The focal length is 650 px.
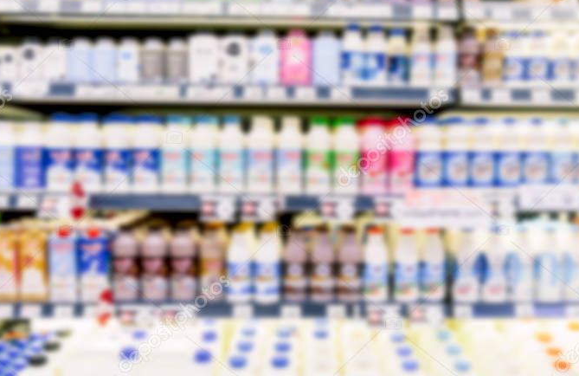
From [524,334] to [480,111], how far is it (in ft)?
3.82

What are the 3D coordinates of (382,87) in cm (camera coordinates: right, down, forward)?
(38, -41, 264)

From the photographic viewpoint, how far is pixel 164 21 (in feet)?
10.3

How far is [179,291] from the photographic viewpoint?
8.98 feet

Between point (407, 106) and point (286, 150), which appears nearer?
point (286, 150)

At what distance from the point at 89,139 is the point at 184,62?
0.50 m

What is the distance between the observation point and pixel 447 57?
2.67 m

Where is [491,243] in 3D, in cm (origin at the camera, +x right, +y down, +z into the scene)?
(86, 23, 271)

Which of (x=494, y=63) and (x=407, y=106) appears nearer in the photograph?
(x=494, y=63)

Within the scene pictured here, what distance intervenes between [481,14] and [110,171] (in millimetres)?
1651

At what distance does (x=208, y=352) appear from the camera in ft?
8.97

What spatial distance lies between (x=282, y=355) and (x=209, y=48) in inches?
51.7

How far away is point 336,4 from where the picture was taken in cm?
263

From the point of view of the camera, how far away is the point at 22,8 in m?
2.67

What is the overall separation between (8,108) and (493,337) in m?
2.52

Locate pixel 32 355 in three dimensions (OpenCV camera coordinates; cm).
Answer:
(-108, 71, 287)

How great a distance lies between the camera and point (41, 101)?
124 inches

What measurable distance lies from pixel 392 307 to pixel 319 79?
3.24ft

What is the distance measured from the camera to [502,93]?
2597 mm

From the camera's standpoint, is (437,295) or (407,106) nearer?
(437,295)

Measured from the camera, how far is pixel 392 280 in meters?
2.76
